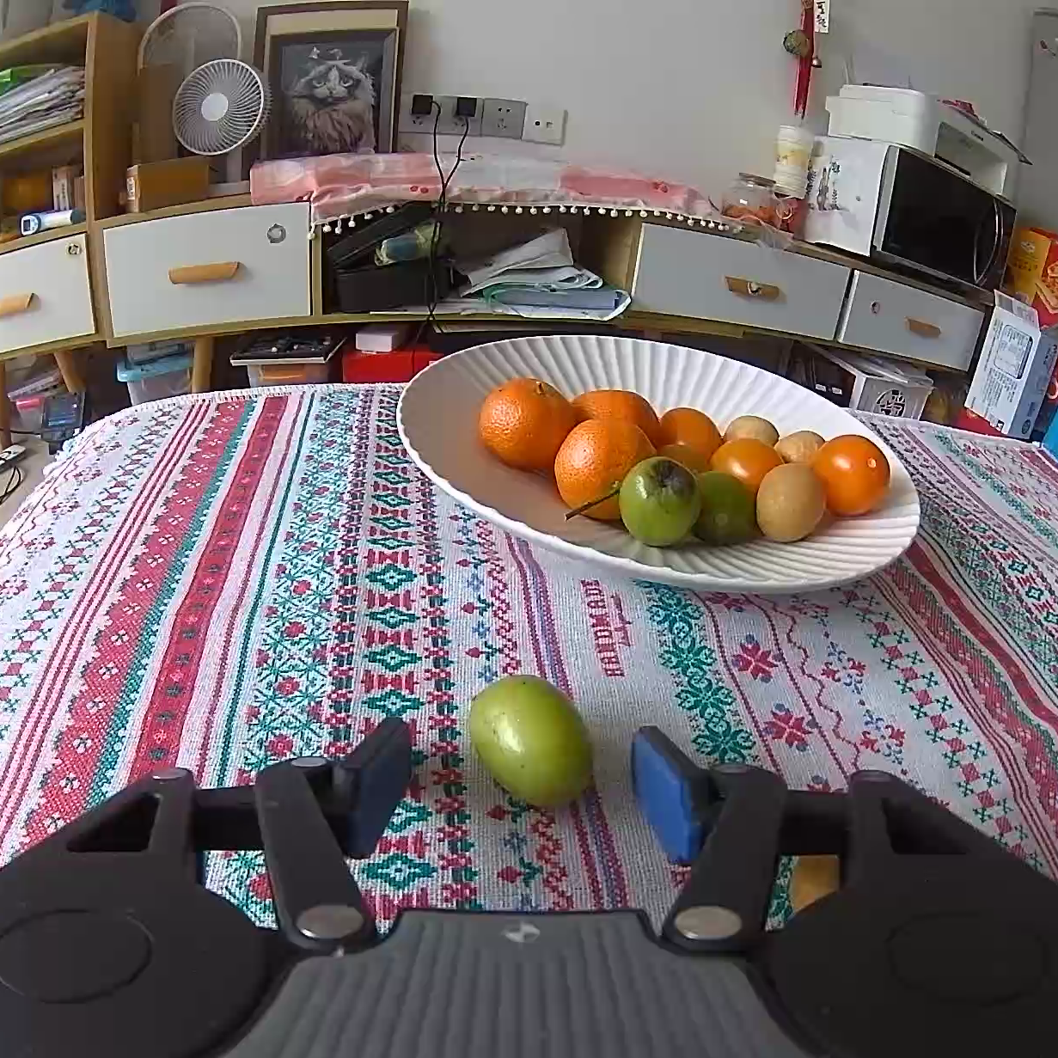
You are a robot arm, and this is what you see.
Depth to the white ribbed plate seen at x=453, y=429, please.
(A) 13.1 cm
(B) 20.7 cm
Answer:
(B)
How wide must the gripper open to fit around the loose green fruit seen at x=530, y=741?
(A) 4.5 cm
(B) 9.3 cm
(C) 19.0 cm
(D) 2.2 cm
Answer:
(D)
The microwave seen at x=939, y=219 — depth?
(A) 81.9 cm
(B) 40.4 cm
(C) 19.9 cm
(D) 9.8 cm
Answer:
(A)
